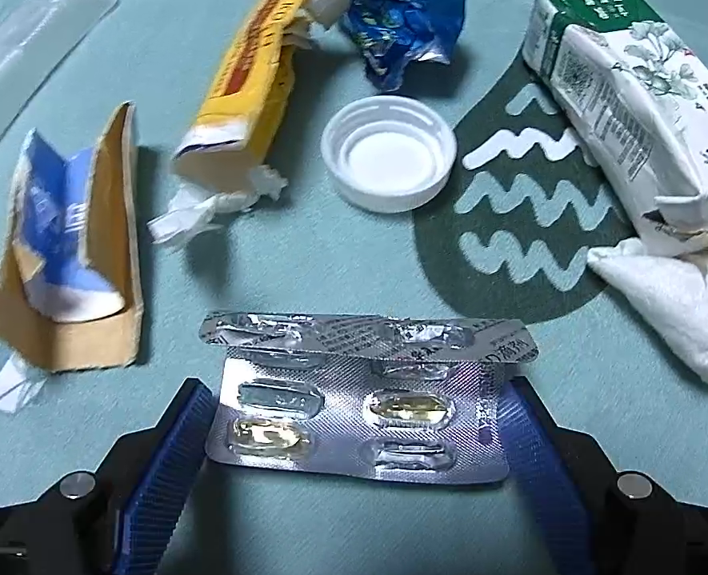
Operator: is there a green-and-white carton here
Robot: yes
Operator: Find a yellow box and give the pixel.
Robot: (248, 68)
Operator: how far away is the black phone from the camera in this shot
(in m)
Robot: not in the image
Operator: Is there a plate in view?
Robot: no
